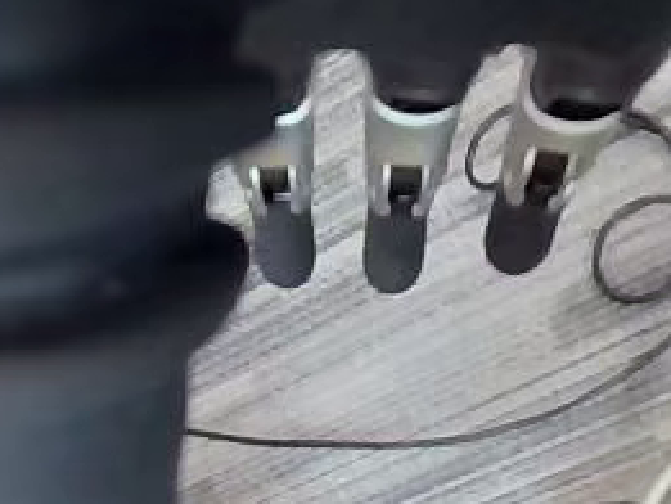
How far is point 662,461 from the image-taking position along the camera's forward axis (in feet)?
1.87

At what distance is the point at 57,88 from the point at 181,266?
1.4cm

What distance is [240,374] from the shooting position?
731 millimetres

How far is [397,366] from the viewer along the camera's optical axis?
0.67 meters

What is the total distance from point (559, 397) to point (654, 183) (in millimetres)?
186

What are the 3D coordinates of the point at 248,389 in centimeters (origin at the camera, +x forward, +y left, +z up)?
(72.4, 8.3, -13.0)

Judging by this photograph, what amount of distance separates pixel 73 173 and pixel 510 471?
2.030 feet

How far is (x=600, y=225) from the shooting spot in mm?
637

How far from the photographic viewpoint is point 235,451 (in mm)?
714

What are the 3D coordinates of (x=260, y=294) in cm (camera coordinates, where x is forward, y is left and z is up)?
(74.2, 7.1, -4.2)

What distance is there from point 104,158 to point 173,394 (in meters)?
0.02

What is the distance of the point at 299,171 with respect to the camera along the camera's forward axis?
14.4cm

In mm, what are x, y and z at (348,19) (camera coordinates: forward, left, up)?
(59, -1, 16)

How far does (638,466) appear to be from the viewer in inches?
22.67

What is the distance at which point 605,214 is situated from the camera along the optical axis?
2.090 feet

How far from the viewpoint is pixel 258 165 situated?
135 mm
